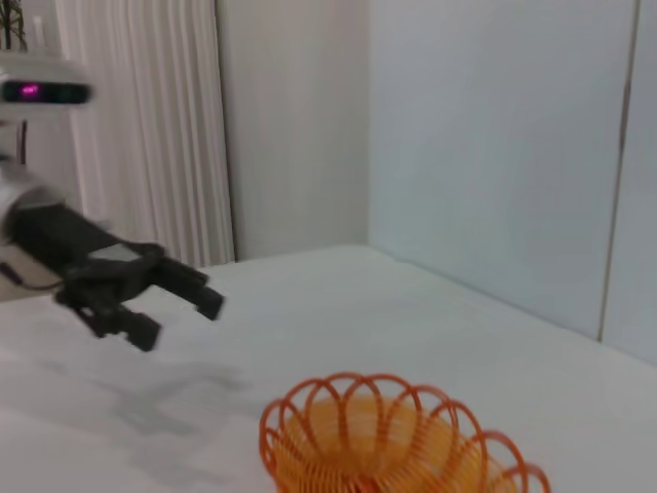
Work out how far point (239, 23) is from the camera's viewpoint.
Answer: 1.68 m
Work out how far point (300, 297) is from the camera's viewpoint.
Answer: 0.69 m
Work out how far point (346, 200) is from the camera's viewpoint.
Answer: 1.27 m
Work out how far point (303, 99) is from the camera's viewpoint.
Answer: 1.38 m
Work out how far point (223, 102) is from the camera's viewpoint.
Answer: 1.88 m
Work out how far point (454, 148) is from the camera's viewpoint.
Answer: 0.69 m
